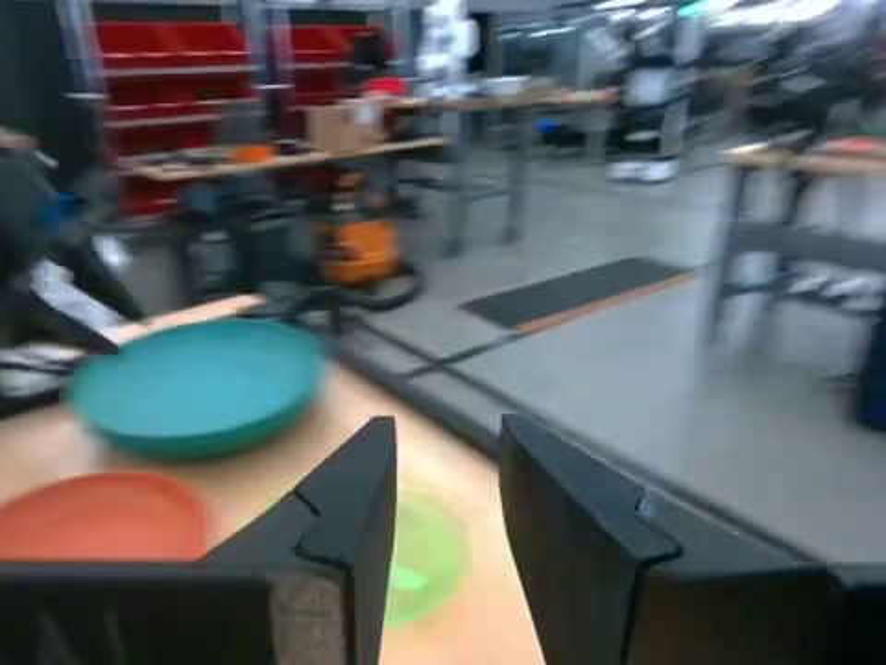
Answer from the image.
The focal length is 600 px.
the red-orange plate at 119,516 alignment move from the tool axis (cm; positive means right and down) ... [-22, 24]
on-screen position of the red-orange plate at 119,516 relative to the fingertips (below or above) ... below
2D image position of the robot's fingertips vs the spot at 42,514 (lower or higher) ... higher
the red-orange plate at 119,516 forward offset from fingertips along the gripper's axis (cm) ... 29
